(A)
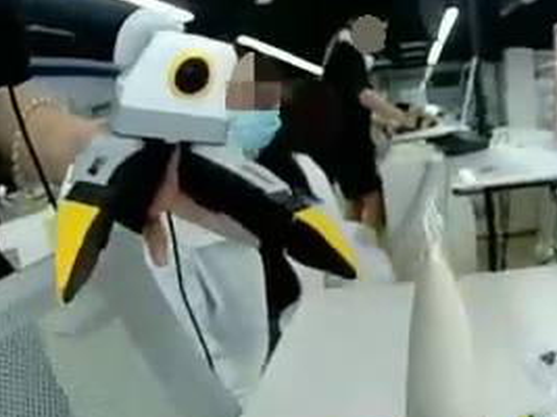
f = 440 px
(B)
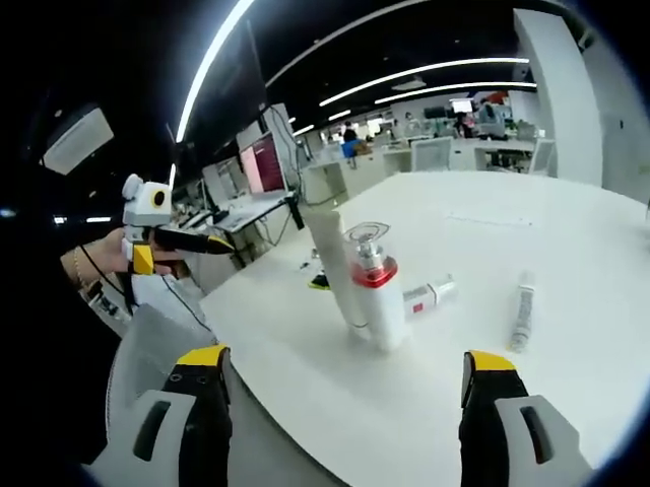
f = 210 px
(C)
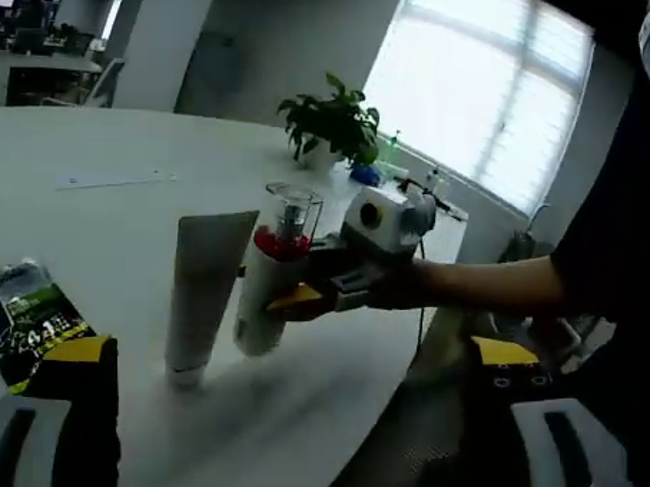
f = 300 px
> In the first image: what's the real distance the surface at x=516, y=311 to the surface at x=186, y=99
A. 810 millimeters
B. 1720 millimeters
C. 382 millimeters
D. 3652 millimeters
C
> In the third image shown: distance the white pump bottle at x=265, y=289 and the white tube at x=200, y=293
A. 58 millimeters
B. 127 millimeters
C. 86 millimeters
A
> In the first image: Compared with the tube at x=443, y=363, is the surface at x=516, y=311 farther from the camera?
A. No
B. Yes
B
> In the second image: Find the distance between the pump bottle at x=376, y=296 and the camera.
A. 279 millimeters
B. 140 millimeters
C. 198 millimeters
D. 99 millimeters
C
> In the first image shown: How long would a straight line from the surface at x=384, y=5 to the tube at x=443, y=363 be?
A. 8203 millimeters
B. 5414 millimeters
B
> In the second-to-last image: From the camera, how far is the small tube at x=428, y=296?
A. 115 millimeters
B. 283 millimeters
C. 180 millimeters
B
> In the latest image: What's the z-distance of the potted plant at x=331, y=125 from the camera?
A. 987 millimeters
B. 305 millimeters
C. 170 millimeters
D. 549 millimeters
A
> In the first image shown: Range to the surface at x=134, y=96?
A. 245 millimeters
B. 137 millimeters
A
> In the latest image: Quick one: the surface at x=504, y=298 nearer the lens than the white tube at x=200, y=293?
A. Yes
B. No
B
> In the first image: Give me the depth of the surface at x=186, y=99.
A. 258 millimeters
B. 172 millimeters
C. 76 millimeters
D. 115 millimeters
A
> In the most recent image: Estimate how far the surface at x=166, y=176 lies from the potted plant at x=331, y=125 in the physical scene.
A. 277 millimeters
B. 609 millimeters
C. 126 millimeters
B
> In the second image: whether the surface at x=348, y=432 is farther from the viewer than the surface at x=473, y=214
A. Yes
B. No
B
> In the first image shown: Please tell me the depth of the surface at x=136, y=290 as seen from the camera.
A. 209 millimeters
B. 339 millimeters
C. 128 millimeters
B
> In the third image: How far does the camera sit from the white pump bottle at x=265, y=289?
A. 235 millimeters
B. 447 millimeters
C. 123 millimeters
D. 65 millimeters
A
